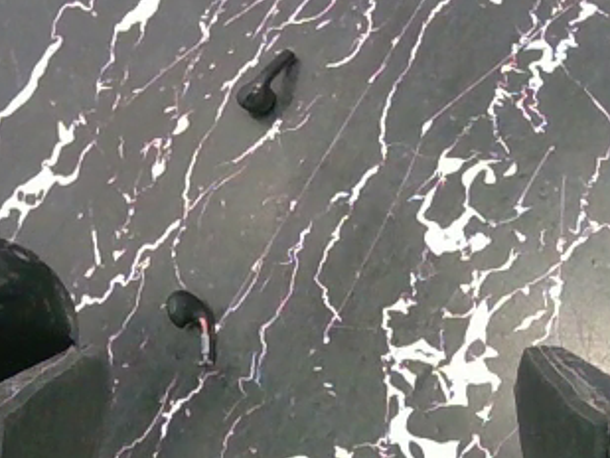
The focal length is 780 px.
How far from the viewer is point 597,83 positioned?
294mm

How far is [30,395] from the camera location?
11.3cm

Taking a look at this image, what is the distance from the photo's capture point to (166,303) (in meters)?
0.320

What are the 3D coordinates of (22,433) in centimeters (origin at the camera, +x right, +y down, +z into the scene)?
(-3.9, 2.8, 10.8)

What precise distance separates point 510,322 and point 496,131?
76mm

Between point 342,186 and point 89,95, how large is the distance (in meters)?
0.140

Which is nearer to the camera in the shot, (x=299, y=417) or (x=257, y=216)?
(x=299, y=417)

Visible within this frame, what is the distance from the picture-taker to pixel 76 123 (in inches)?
14.89

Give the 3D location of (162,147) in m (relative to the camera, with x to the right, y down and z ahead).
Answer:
(-0.063, -0.036, 0.356)

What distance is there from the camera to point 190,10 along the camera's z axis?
374 millimetres

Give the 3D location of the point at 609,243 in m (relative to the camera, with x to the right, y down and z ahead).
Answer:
(0.110, 0.005, 0.275)

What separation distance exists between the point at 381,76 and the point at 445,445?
0.500ft

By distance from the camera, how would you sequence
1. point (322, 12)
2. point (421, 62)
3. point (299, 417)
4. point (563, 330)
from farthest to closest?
point (322, 12), point (421, 62), point (299, 417), point (563, 330)

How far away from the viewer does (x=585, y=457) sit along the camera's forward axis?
0.344 feet

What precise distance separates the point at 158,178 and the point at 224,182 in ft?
0.107

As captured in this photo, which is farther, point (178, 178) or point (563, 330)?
point (178, 178)

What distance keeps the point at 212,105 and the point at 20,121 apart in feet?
0.343

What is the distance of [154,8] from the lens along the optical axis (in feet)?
1.251

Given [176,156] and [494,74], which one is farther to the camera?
[176,156]

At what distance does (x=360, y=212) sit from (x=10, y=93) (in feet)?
0.650

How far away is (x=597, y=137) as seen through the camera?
0.288 metres

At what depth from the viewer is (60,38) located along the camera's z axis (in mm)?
397

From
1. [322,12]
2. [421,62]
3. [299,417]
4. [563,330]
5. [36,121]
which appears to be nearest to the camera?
[563,330]
